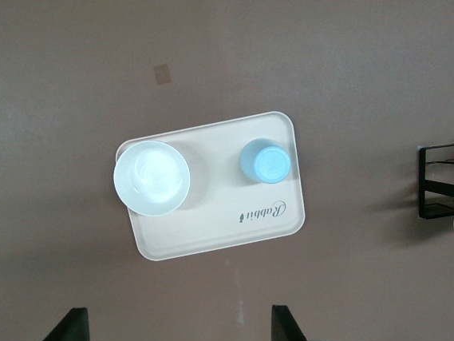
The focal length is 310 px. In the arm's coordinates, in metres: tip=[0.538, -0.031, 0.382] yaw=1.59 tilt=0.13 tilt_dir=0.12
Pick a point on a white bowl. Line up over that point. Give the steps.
White bowl: pixel (151, 177)
Going straight down, the gripper lands at: (192, 183)
Gap right in the image ≈ -0.067 m
Gap up in the image ≈ 0.015 m
Image right, in the arm's axes = (cos(yaw), sin(yaw)) = (cos(1.59), sin(1.59)) = (-0.019, 1.000)
Image up, in the arm's axes = (-sin(yaw), cos(yaw)) = (-1.000, -0.019)
Move = gap right × image right + gap up × image up = -0.067 × (-0.019, 1.000) + 0.015 × (-1.000, -0.019) = (-0.014, -0.067) m
Goal = tip + move = (0.538, -0.031) + (-0.014, -0.067) = (0.524, -0.098) m
Distance to move = √((-0.014)² + (-0.067)²) = 0.068 m
Lined up before the move (within 0.02 m)? 0.068 ≥ 0.02, so no
